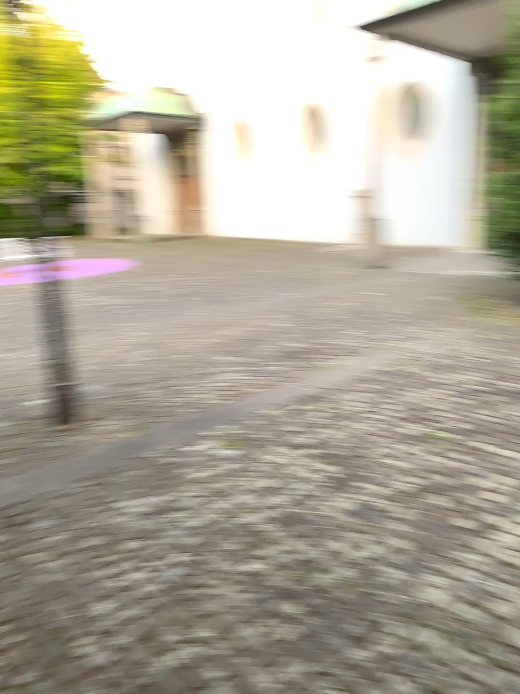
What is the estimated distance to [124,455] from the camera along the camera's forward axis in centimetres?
361

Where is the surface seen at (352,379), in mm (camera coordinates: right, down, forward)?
(754, 286, 4781)

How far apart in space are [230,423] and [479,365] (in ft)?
7.37

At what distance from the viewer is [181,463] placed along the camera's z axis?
3453mm

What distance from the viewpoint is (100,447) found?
3.79 m

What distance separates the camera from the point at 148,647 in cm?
198

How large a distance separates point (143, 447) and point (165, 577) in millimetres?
1444

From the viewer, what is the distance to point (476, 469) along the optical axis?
3125 millimetres

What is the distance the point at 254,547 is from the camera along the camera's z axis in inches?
100

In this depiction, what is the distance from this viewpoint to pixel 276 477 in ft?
10.5

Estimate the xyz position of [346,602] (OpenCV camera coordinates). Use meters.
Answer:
(0.32, 0.96, 2.16)

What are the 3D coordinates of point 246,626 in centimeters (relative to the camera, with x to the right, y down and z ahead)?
(-5, 100, 206)

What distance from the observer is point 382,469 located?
126 inches

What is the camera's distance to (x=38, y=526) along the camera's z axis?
287cm

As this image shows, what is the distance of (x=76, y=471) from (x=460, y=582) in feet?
7.30

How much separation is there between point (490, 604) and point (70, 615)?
5.13 ft

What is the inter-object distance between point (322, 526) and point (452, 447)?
1144 mm

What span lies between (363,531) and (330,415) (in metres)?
1.50
